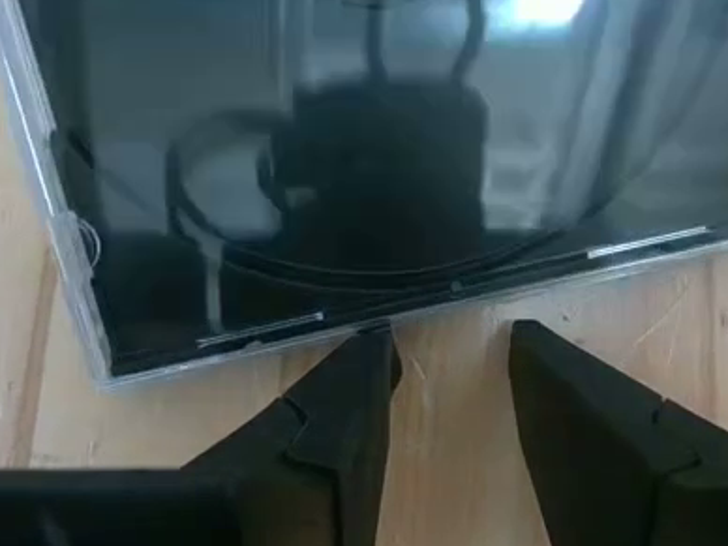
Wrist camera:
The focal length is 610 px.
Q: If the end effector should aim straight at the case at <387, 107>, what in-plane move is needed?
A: About 11 mm left and 41 mm up.
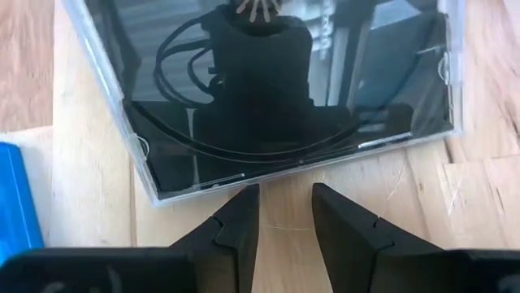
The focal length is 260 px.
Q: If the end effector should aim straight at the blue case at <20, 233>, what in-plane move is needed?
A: About 106 mm left and 12 mm down.
